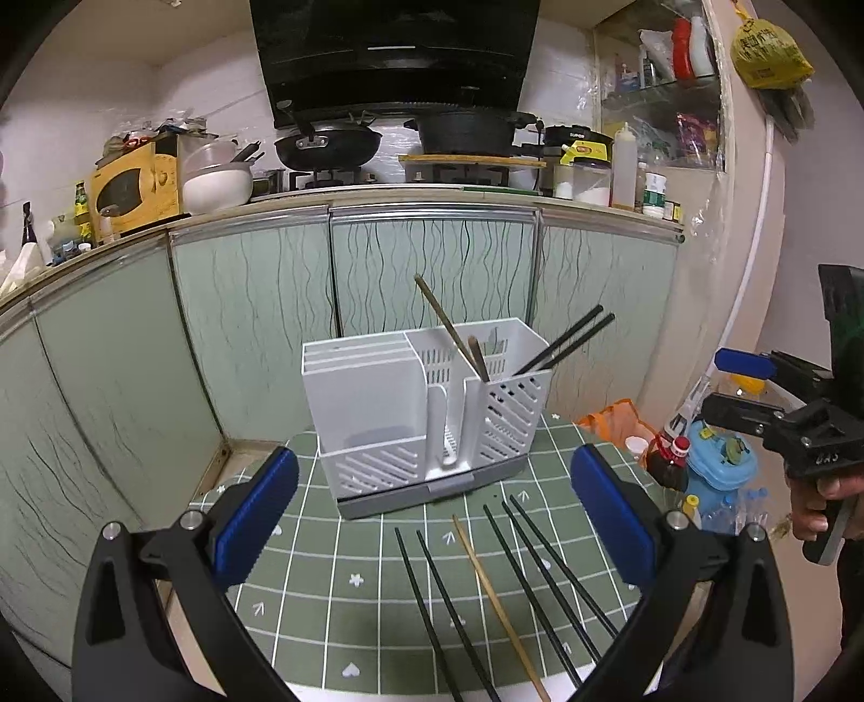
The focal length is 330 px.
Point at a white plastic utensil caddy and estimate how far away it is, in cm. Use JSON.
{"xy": [409, 425], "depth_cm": 31.5}
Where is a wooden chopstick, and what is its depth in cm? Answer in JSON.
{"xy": [466, 544], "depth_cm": 31.2}
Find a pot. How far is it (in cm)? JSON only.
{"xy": [472, 133], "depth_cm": 74.3}
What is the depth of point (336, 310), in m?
0.739
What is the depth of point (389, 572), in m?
0.284
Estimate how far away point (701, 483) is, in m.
0.621
